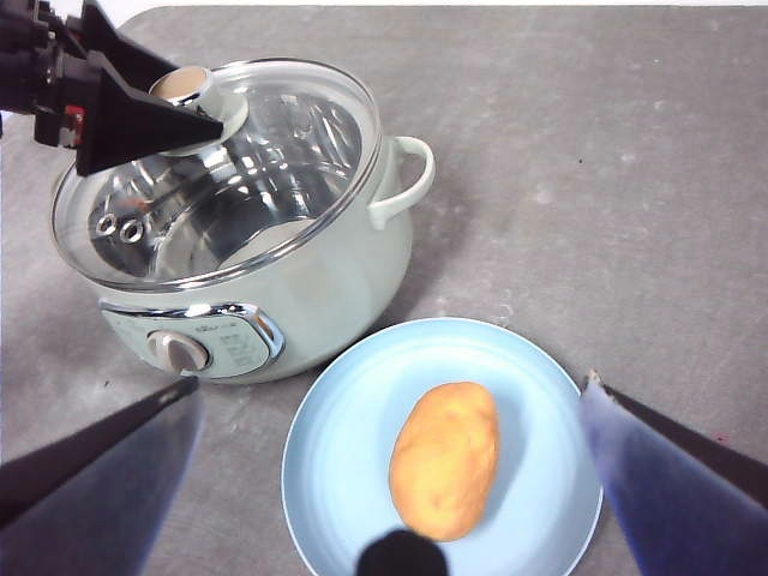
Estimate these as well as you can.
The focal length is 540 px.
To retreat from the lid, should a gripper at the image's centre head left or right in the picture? Right
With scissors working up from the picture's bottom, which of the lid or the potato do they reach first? The potato
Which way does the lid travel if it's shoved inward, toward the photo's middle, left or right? Right
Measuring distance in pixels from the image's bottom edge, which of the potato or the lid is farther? The lid
